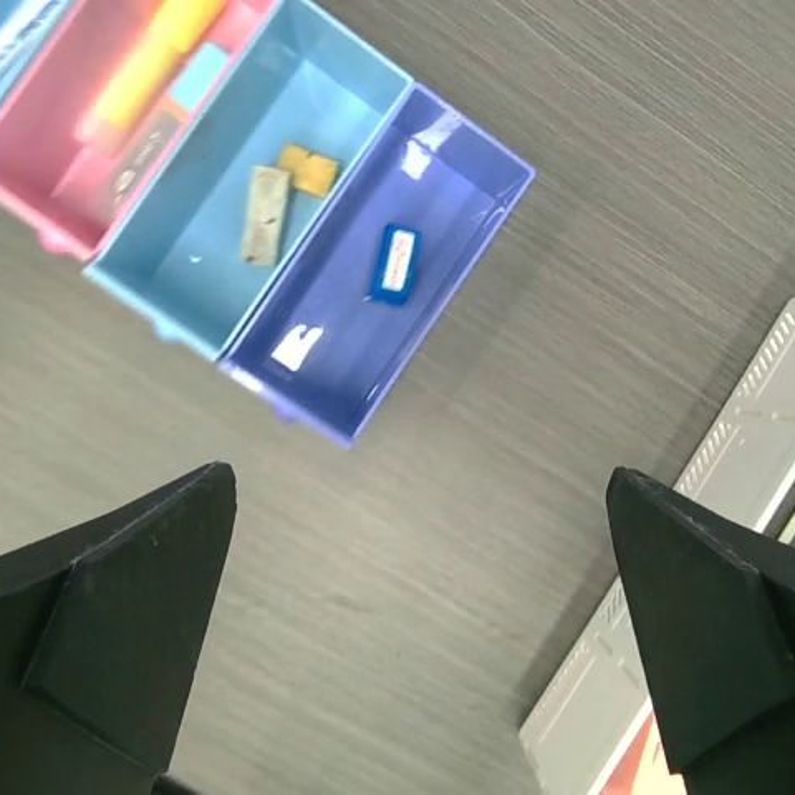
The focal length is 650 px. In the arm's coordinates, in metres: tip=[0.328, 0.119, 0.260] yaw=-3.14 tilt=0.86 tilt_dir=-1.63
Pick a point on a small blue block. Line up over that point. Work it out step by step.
Small blue block: pixel (399, 249)
Spot straight below the gripper: (392, 420)
Gap right in the picture ~ 0.002 m
Gap up in the picture ~ 0.094 m
Picture right, in the arm's axes = (cos(yaw), sin(yaw)) = (cos(-3.14), sin(-3.14)) = (-1.000, -0.002)
Picture up, in the arm's axes = (-sin(yaw), cos(yaw)) = (0.002, -1.000)
Move = gap right * picture right + gap up * picture up = 0.002 * (-1.000, -0.002) + 0.094 * (0.002, -1.000) = (-0.002, -0.094) m
Goal = tip + move = (0.328, 0.119) + (-0.002, -0.094) = (0.326, 0.025) m
Length of the move = sqrt((-0.002)**2 + (-0.094)**2) = 0.094 m
Already lined up (within 0.02 m)? 0.094 >= 0.02, so no
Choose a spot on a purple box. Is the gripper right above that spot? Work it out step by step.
Purple box: pixel (322, 348)
Spot straight below the gripper: (392, 420)
Gap right in the picture ~ -0.043 m
Gap up in the picture ~ 0.043 m
Picture right, in the arm's axes = (cos(yaw), sin(yaw)) = (cos(-3.14), sin(-3.14)) = (-1.000, -0.002)
Picture up, in the arm's axes = (-sin(yaw), cos(yaw)) = (0.002, -1.000)
Move = gap right * picture right + gap up * picture up = -0.043 * (-1.000, -0.002) + 0.043 * (0.002, -1.000) = (0.043, -0.043) m
Goal = tip + move = (0.328, 0.119) + (0.043, -0.043) = (0.371, 0.076) m
Length of the move = sqrt(0.043**2 + (-0.043)**2) = 0.061 m
Lined up (within 0.02 m)? 0.061 >= 0.02, so no
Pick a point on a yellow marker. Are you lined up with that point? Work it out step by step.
Yellow marker: pixel (116, 123)
Spot straight below the gripper: (392, 420)
Gap right in the picture ~ -0.157 m
Gap up in the picture ~ 0.166 m
Picture right, in the arm's axes = (cos(yaw), sin(yaw)) = (cos(-3.14), sin(-3.14)) = (-1.000, -0.002)
Picture up, in the arm's axes = (-sin(yaw), cos(yaw)) = (0.002, -1.000)
Move = gap right * picture right + gap up * picture up = -0.157 * (-1.000, -0.002) + 0.166 * (0.002, -1.000) = (0.157, -0.166) m
Goal = tip + move = (0.328, 0.119) + (0.157, -0.166) = (0.485, -0.047) m
Length of the move = sqrt(0.157**2 + (-0.166)**2) = 0.228 m
Lined up (within 0.02 m)? 0.228 >= 0.02, so no
